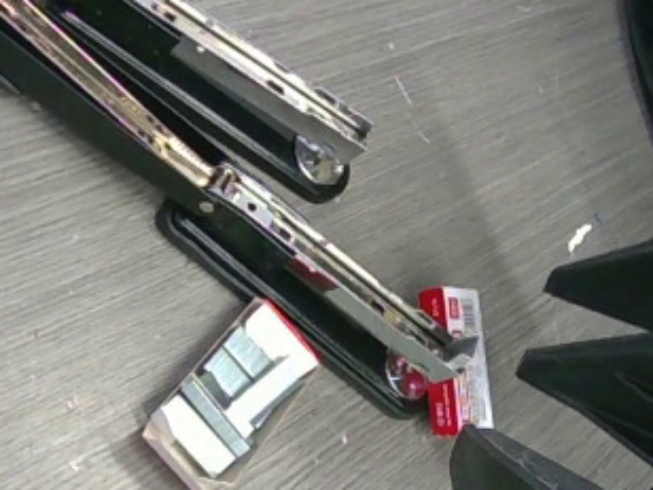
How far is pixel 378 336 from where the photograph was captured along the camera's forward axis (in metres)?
0.362

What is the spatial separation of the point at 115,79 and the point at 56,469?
14.8 cm

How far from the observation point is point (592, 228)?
53.2 cm

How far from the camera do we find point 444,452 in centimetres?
39.9

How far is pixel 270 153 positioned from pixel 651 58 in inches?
13.80

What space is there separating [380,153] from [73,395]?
20.7cm

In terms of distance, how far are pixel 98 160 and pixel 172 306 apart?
0.210 feet

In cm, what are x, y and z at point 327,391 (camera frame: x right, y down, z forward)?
(0.0, 6.4, 36.4)

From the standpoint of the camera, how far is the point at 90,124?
0.998 feet

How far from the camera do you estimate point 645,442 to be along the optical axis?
32.6 cm

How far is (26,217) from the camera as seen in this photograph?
29.6 cm

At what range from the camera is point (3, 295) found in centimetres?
28.2

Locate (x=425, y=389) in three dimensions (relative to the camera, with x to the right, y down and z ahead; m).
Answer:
(0.045, 0.067, 0.387)

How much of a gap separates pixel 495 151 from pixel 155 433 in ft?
0.898

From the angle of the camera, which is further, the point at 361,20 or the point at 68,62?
the point at 361,20

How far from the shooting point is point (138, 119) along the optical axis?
31.0cm

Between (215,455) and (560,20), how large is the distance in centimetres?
39.5

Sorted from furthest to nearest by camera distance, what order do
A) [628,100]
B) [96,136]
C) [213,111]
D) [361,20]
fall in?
[628,100] > [361,20] > [213,111] > [96,136]

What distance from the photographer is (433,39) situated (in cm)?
48.1

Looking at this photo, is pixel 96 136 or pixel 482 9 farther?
pixel 482 9

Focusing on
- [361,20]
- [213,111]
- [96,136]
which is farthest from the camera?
[361,20]

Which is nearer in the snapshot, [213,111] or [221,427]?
[221,427]

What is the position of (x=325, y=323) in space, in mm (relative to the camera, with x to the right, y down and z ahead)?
(-1, 34, 361)
